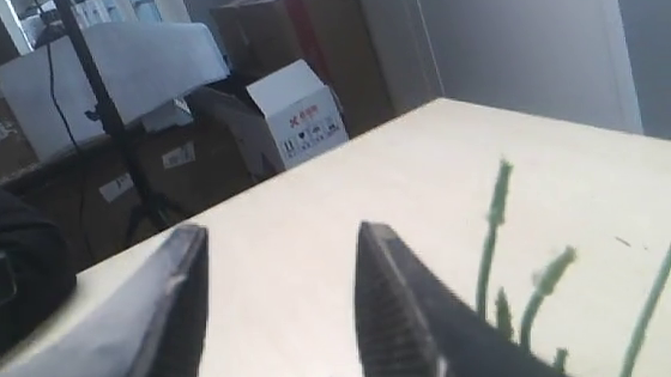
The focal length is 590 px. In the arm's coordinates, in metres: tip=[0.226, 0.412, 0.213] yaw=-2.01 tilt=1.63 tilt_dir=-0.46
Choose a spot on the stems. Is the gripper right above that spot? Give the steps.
Stems: at (488, 242)
Going straight down, the gripper lands: below the picture
Gap right in the picture ≈ 0.108 m
Gap up in the picture ≈ 0.349 m
Picture right, in the arm's axes = (cos(yaw), sin(yaw)) = (cos(-2.01), sin(-2.01)) = (-0.425, -0.905)
Picture up, in the arm's axes = (-sin(yaw), cos(yaw)) = (0.905, -0.425)
Move = gap right · picture right + gap up · picture up = 0.108 · (-0.425, -0.905) + 0.349 · (0.905, -0.425) = (0.270, -0.246) m
Goal = tip + move = (0.226, 0.412) + (0.270, -0.246) = (0.496, 0.166) m
Length of the move = √(0.270² + (-0.246)²) = 0.365 m
Lined up (within 0.02 m)? 0.365 ≥ 0.02, so no
